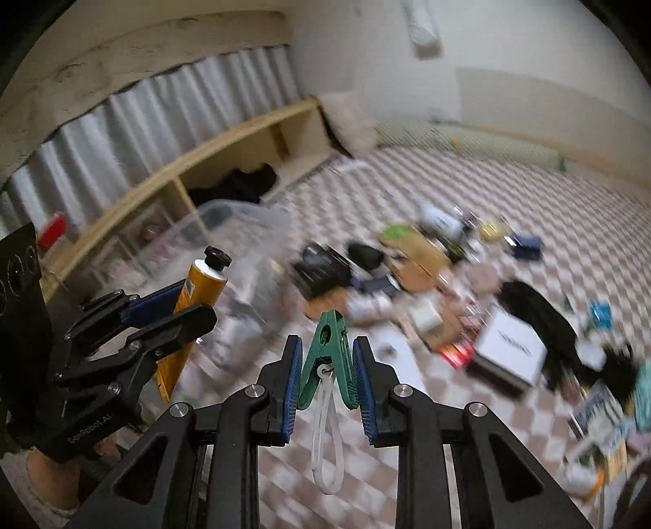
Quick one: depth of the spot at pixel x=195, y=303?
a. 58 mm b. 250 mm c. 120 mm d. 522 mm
c. 120 mm
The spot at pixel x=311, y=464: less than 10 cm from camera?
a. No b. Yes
a. No
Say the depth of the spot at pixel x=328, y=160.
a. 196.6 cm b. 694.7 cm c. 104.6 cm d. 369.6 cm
c. 104.6 cm
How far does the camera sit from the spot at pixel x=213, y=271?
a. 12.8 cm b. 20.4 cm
a. 12.8 cm
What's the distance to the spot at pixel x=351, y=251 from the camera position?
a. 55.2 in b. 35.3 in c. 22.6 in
c. 22.6 in
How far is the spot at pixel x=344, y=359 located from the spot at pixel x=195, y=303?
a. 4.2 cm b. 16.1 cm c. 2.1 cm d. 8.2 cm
d. 8.2 cm
